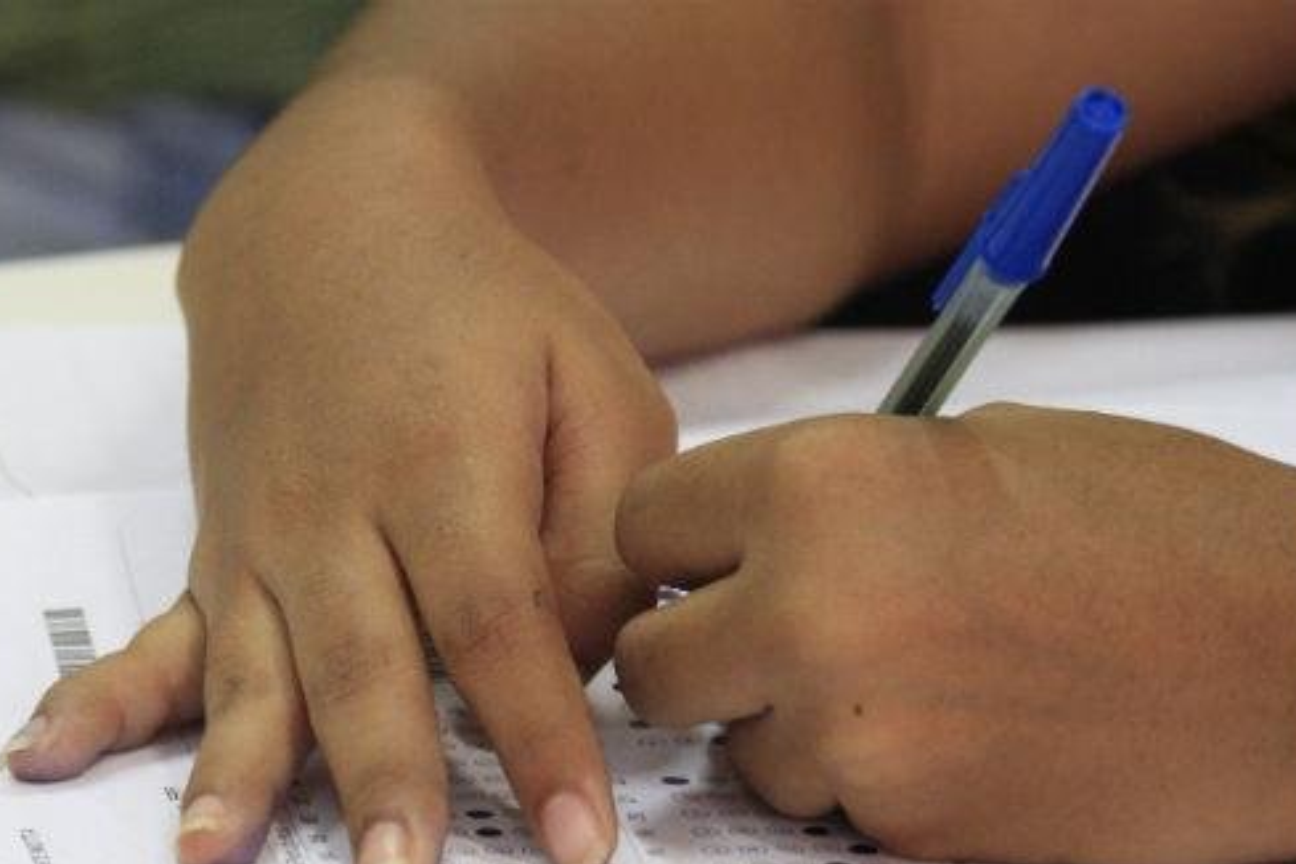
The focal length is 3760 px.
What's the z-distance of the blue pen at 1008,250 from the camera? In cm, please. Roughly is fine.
78 centimetres

